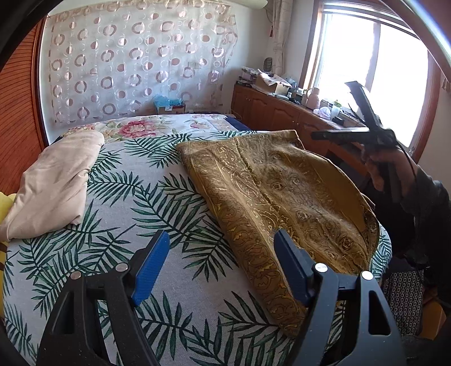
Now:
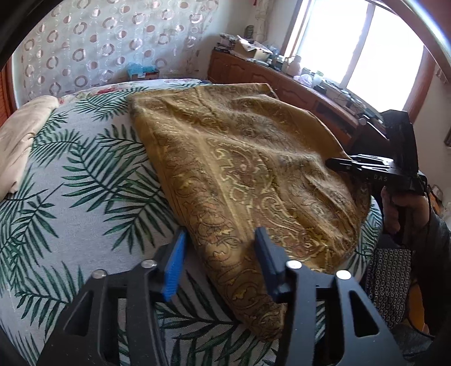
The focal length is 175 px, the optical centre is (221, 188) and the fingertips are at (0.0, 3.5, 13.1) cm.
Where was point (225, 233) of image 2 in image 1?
[267, 268]
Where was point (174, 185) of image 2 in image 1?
[230, 237]
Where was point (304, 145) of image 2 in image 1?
[322, 194]
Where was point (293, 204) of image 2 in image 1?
[311, 248]
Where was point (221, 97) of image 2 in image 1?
[256, 144]
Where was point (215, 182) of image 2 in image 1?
[258, 231]
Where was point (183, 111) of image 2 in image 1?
[225, 164]
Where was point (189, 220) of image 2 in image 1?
[243, 263]
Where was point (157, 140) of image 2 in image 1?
[211, 198]
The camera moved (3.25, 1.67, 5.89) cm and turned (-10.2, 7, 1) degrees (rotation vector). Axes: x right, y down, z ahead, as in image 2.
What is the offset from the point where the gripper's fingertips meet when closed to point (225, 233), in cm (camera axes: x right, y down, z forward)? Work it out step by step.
Match in image 1: (267, 268)
Lens distortion: too large to triangulate
Depth by eye ≈ 11.0 cm
Right of the camera = (x - centre x) * depth / focal length = (225 - 221) * 11.0 / 175 = 0.3 cm
Down from the camera = (y - centre y) * depth / focal length = (233 - 188) * 11.0 / 175 = 2.8 cm
Offset = (right, down, depth) - fingertips = (0.3, 2.8, 11.0) - (0.0, 3.5, 13.1) = (0.3, -0.7, -2.1) cm
If I closed now, would that point be between the fingertips? maybe
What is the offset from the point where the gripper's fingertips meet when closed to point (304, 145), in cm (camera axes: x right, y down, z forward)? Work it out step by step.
Match in image 1: (322, 194)
Lens distortion: too large to triangulate
Depth by eye ≈ 21.1 cm
Right of the camera ≈ 11.1 cm
Down from the camera ≈ -5.8 cm
Offset = (right, down, depth) - fingertips = (11.1, -5.8, 21.1) - (0.0, 3.5, 13.1) = (11.1, -9.3, 8.0) cm
If I closed now, would that point be between the fingertips? no
